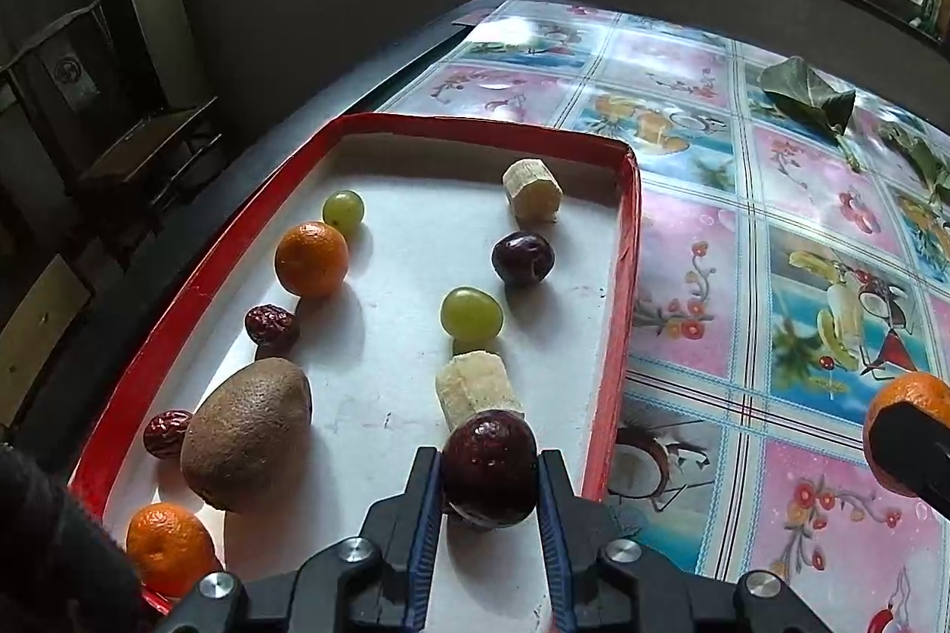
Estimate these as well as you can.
- In a depth image where larger numbers mean farther from the camera, which would have the smaller value, the banana chunk at (x=478, y=391) or the dark plum at (x=489, y=468)?
- the dark plum
- By the rule that equal-sized things look smaller with distance, which of two equal-sized objects at these positions would seem smallest, the dark plum at (x=489, y=468) or the banana chunk at (x=478, y=391)?
- the banana chunk
- A horizontal line sweeps up the photo from the bottom edge. Which of the green grape at (x=470, y=312) or the dark plum at (x=489, y=468) does it touch first?
- the dark plum
